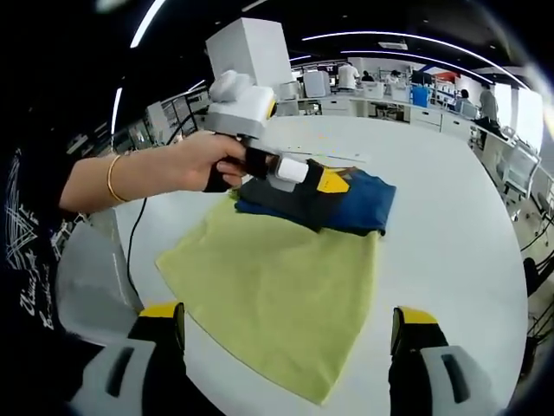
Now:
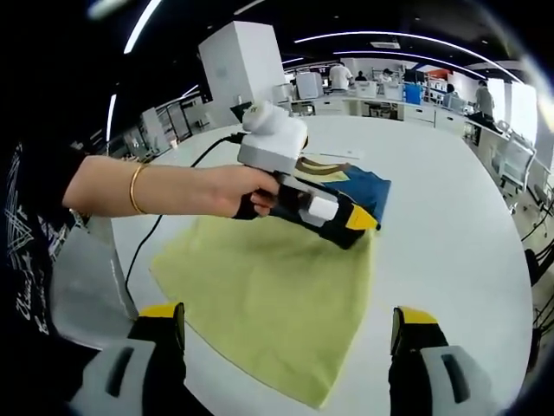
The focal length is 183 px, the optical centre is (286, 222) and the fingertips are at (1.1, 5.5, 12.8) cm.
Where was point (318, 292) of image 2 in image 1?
[322, 294]
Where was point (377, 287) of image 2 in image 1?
[380, 290]
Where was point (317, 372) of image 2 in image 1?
[321, 371]
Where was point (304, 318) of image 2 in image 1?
[309, 319]
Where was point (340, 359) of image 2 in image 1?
[343, 358]
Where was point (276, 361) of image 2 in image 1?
[282, 360]
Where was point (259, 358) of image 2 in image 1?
[266, 356]
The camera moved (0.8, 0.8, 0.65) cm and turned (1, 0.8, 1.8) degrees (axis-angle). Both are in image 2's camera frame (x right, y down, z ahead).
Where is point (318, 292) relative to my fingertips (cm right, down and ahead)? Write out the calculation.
Same point in image 1: (322, 294)
Lens distortion: small
Corrected for the turn = (322, 294) rotated by (-1, -0.8, -1.8) degrees = (322, 296)
Disparity in x = 322 − 318 = 4 px, too small to triangulate
Depth ≈ 19.9 cm
Right of the camera ≈ 3.7 cm
Down from the camera ≈ 8.1 cm
Offset = (right, down, depth) − fingertips = (3.7, 8.1, 19.9) − (1.1, 5.5, 12.8) = (2.6, 2.6, 7.1) cm
Between the fingers? no
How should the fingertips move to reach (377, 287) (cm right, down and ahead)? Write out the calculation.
Same point in image 1: (380, 290)
Lens distortion: too large to triangulate
Depth ≈ 18.4 cm
Right of the camera ≈ 10.6 cm
Down from the camera ≈ 7.5 cm
Offset = (right, down, depth) − fingertips = (10.6, 7.5, 18.4) − (1.1, 5.5, 12.8) = (9.5, 2.0, 5.6) cm
Between the fingers? no
